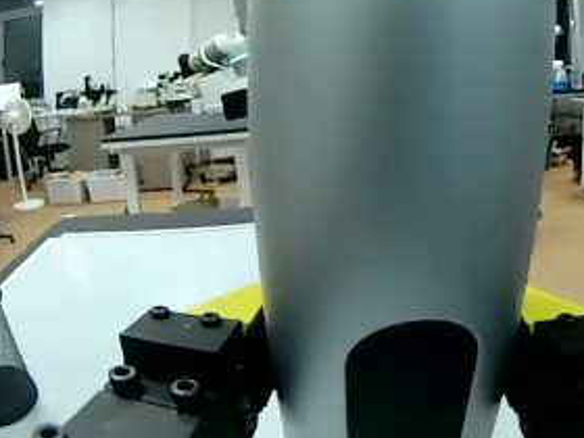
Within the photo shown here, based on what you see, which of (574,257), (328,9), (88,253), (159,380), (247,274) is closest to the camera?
(328,9)

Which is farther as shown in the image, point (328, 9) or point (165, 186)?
point (165, 186)

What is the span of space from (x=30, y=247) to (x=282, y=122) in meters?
0.737

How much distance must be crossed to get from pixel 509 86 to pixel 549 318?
0.182ft

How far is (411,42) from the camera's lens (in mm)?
57

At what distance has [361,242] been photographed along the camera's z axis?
7.1 cm

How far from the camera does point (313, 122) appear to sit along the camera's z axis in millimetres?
67

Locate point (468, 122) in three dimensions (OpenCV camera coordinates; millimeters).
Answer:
(26, -14, 61)

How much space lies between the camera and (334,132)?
6.6 centimetres

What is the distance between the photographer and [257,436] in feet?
0.948

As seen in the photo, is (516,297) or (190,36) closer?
(516,297)

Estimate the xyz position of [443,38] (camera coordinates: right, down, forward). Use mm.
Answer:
(21, -26, 57)

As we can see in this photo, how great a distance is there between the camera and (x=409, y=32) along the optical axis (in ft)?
0.187

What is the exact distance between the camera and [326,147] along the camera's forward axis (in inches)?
2.66

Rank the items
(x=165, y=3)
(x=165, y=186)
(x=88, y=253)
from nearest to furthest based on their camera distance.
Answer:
(x=88, y=253) → (x=165, y=186) → (x=165, y=3)

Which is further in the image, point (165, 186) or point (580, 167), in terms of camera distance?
point (165, 186)

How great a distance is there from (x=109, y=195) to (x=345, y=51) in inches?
157.75

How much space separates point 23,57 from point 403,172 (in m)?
6.399

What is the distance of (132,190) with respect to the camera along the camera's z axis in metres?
1.836

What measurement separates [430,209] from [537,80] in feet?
0.096

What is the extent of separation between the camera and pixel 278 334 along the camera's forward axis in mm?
90

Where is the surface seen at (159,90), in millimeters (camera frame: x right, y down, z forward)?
(-1297, -1142, 3953)
